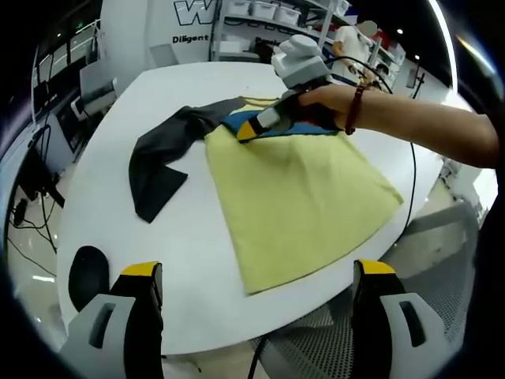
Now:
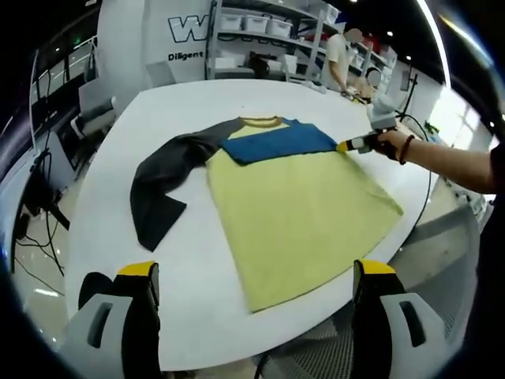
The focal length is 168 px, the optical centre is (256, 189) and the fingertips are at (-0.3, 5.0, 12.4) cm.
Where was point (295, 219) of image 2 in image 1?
[295, 198]
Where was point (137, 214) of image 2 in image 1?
[135, 185]
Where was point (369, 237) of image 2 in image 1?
[368, 223]
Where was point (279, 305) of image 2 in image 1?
[276, 287]
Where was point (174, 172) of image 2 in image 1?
[175, 144]
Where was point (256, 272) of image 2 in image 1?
[252, 251]
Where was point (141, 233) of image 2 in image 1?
[139, 204]
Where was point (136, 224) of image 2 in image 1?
[133, 196]
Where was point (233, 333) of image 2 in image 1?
[228, 317]
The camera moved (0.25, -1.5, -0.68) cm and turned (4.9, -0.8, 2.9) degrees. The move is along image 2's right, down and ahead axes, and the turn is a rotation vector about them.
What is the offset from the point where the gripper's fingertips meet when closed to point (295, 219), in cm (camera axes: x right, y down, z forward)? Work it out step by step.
Same point in image 1: (295, 198)
Lens distortion: small
Corrected for the turn = (295, 198) rotated by (-4.9, 0.8, -2.9) degrees = (299, 210)
Disparity in y = 210 − 219 = -9 px, too small to triangulate
Depth by eye ≈ 24.1 cm
Right of the camera ≈ 5.8 cm
Down from the camera ≈ 4.5 cm
From the fingertips = (right, down, depth) − fingertips = (5.8, 4.5, 24.1) − (-0.3, 5.0, 12.4) = (6.1, -0.5, 11.7) cm
Is that point where the fingertips would close? no
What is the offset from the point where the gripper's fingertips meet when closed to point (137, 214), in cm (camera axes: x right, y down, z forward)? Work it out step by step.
Same point in image 1: (135, 185)
Lens distortion: too large to triangulate
Depth by eye ≈ 20.6 cm
Right of the camera ≈ -18.0 cm
Down from the camera ≈ 3.7 cm
From the fingertips = (right, down, depth) − fingertips = (-18.0, 3.7, 20.6) − (-0.3, 5.0, 12.4) = (-17.7, -1.3, 8.2) cm
Is that point where the fingertips would close? no
